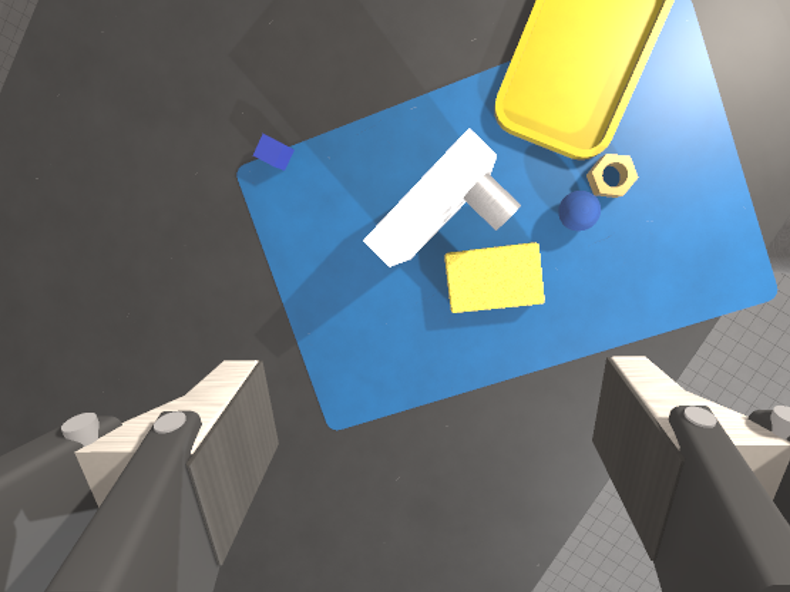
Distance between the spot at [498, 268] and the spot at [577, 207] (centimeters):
9.4
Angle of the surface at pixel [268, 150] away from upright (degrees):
90
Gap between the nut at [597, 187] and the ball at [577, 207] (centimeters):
0.6
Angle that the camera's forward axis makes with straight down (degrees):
13
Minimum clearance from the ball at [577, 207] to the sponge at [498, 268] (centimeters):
3.2
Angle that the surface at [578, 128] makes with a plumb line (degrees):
90
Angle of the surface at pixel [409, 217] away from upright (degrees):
90
